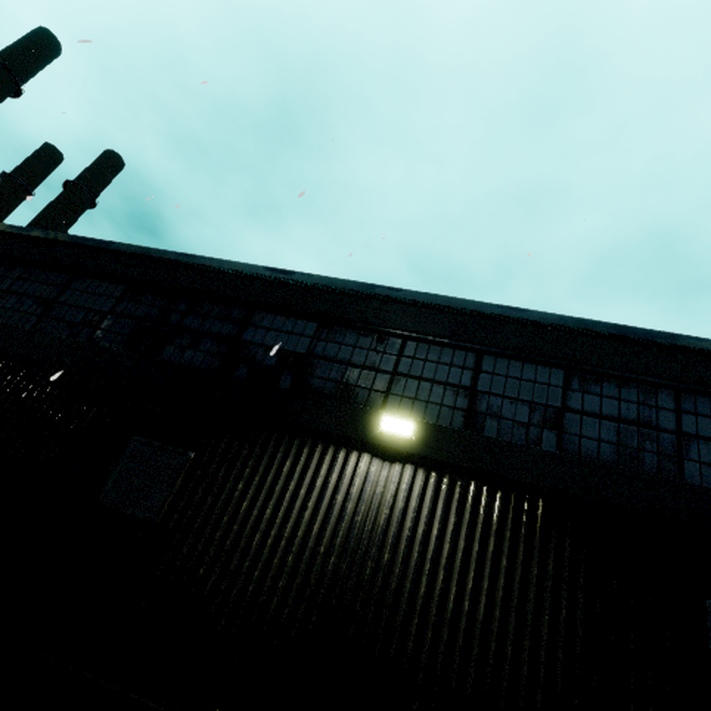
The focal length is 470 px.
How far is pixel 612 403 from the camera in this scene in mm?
6604

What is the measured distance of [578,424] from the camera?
6.47 meters

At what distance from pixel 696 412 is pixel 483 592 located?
3879mm

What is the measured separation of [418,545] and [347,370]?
2801mm

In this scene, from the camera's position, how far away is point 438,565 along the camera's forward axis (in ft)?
17.9

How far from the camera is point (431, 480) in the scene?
6058 mm

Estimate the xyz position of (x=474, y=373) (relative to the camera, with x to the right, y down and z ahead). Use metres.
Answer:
(1.78, 0.28, 7.09)

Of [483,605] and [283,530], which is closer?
[483,605]

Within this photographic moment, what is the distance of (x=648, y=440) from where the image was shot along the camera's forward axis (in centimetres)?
625

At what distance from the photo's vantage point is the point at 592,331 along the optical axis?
7.04 metres

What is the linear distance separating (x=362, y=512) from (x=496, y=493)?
1697mm

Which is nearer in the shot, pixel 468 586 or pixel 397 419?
pixel 468 586

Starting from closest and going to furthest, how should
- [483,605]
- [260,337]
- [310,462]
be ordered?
[483,605]
[310,462]
[260,337]

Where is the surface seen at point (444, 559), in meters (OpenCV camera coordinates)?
(1.04, 2.39, 5.49)

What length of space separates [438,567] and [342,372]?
3.11 m

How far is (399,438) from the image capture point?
641 centimetres

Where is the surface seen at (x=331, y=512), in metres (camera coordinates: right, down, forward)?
(-0.31, 1.99, 5.93)

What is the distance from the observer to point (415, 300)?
7680mm

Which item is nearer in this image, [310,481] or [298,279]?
[310,481]

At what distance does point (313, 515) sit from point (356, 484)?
668 millimetres

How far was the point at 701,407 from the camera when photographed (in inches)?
254

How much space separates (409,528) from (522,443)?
1968 millimetres

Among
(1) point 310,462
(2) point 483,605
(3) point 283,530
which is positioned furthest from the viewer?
(1) point 310,462
